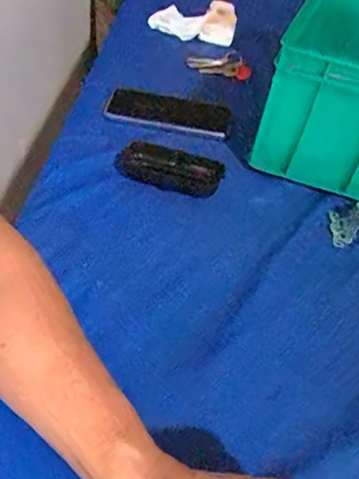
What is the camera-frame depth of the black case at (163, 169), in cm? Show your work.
Edge pixels: (116, 156), (220, 183)
Actual span across the line of sight ≈ 13.1 cm
Apparent span = √((220 − 116)² + (183 − 156)²) = 107 px
Focal length ≈ 510 px
Depth = focal length × actual span / apparent span = 510 × 13.1 / 107 = 62.4 cm
